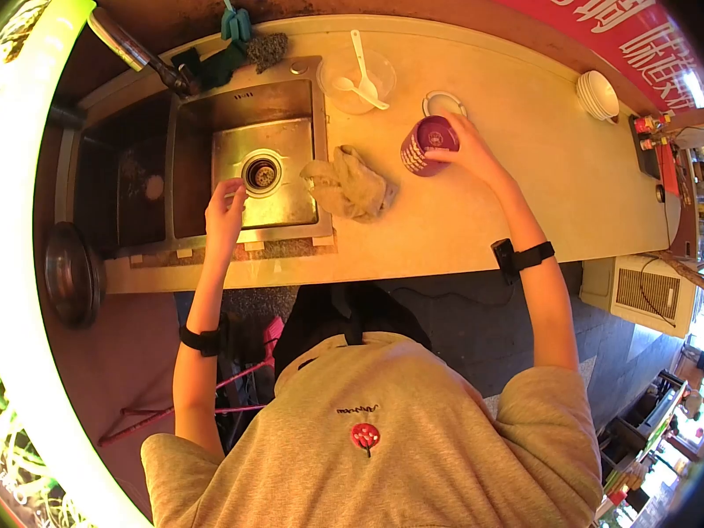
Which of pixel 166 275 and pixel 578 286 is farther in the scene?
pixel 578 286

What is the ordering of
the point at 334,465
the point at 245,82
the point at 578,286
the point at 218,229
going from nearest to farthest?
the point at 334,465
the point at 218,229
the point at 245,82
the point at 578,286

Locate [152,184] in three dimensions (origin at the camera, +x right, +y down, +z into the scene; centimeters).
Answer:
(-61.0, -24.7, 64.2)

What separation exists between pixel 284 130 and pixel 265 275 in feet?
1.373

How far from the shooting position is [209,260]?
0.316m

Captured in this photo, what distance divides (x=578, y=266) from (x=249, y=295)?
2.172 meters

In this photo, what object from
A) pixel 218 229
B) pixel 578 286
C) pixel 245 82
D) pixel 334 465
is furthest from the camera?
pixel 578 286

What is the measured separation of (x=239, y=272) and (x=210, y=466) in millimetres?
384

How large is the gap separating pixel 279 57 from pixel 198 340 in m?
0.555

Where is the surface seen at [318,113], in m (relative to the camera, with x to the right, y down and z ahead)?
(-0.064, -0.299, 0.477)

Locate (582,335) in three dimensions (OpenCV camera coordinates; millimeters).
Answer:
(2109, 641, 1723)

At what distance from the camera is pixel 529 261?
31.1 centimetres

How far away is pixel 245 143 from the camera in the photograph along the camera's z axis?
0.656 meters

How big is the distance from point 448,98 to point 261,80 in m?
0.399

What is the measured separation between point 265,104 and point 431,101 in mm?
390

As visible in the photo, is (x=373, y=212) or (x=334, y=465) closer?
(x=334, y=465)

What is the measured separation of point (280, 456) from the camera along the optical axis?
0.170 metres

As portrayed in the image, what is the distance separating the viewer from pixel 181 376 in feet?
0.933

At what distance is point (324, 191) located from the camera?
1.559 ft

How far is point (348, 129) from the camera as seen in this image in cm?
48.6

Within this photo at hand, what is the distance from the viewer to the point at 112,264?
47.3 cm

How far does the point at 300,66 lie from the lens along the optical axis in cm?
46.3

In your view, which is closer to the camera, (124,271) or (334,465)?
(334,465)
